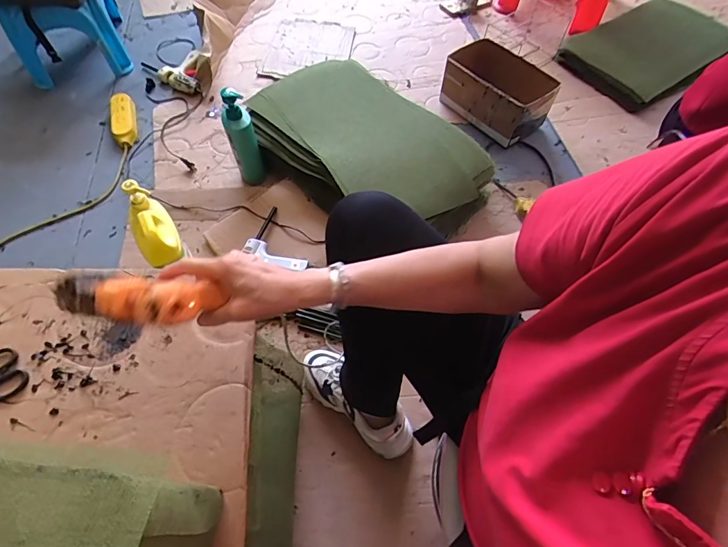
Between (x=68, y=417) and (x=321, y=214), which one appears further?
(x=321, y=214)

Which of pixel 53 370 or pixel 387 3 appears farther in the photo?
pixel 387 3

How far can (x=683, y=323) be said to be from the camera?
0.737ft

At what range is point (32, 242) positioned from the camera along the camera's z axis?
101.0 cm

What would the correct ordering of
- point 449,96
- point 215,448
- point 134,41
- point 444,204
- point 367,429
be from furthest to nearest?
1. point 134,41
2. point 449,96
3. point 444,204
4. point 367,429
5. point 215,448

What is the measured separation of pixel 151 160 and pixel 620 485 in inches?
48.55

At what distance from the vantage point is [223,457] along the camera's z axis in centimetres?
48.9

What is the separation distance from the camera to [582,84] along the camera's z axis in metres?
1.36

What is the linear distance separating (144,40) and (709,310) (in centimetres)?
169.4

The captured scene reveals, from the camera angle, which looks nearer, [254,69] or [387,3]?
[254,69]

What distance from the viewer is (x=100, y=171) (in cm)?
111.7

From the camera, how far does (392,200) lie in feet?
1.82

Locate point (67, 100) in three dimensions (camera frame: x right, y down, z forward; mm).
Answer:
(-885, -517, 1258)

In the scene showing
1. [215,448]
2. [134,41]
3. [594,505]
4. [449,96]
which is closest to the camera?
[594,505]

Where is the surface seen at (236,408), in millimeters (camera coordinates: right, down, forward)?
(-155, 164, 512)

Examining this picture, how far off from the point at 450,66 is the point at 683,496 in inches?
47.23

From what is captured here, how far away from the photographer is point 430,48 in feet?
4.75

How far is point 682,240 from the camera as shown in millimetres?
229

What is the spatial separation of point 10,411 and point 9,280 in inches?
7.37

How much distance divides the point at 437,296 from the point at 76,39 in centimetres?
135.8

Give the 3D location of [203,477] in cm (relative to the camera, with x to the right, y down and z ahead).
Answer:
(-18.2, 23.2, 47.8)

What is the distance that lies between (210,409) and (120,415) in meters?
0.10

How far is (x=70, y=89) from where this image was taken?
1.28 m
